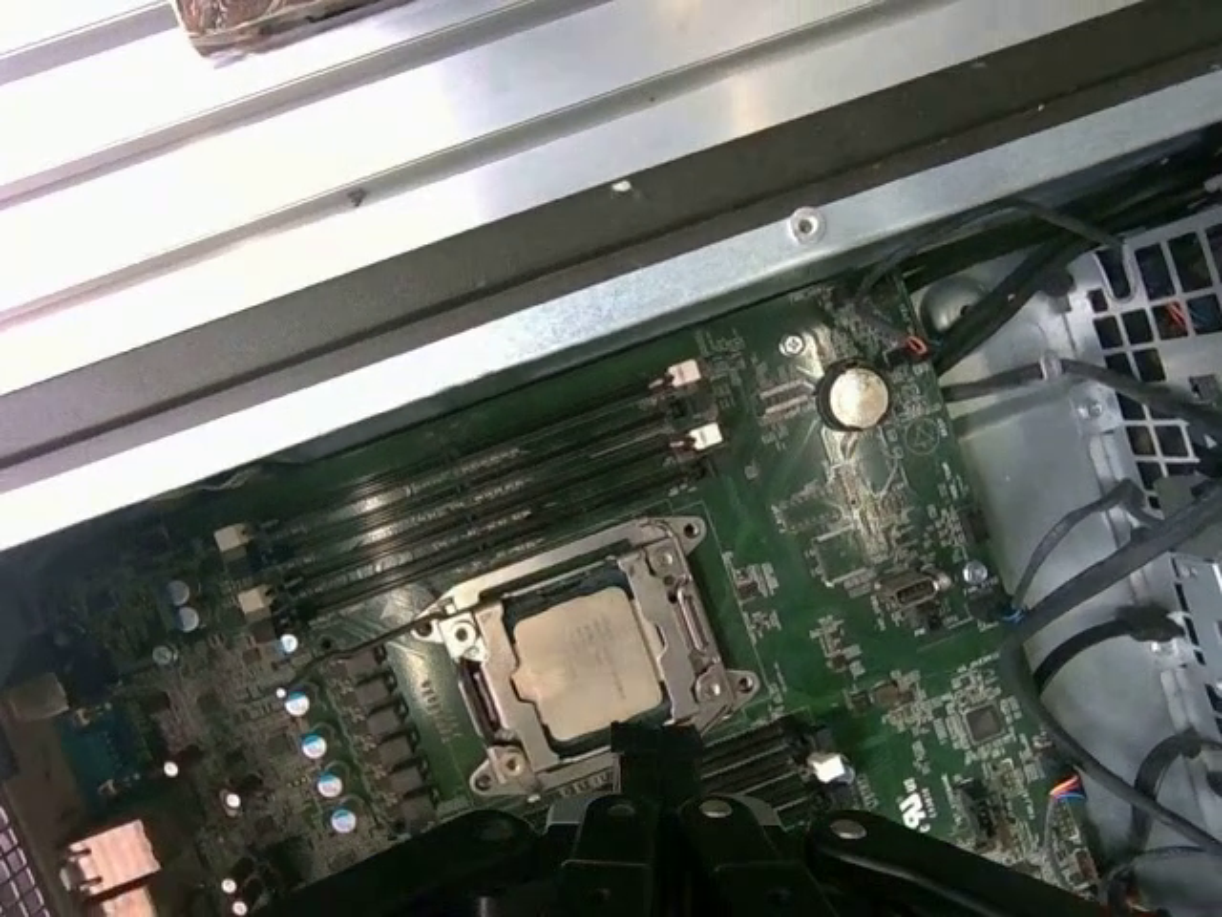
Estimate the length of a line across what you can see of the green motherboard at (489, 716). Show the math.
Actual size ≈ 28.7 cm
Edge pixels: (146, 822), (991, 562)
Size in pixels = √((991 − 146)² + (822 − 562)²) = 884 px
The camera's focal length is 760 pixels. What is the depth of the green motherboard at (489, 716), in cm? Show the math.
Depth = focal length × actual size ÷ size in pixels = 760 × 28.7 ÷ 884 = 24.7 cm
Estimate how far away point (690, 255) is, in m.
0.102
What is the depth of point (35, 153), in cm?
25.9
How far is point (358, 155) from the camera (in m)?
0.268
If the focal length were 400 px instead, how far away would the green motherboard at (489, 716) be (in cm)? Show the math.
Depth = focal length × actual size ÷ size in pixels = 400 × 28.7 ÷ 884 = 13.0 cm
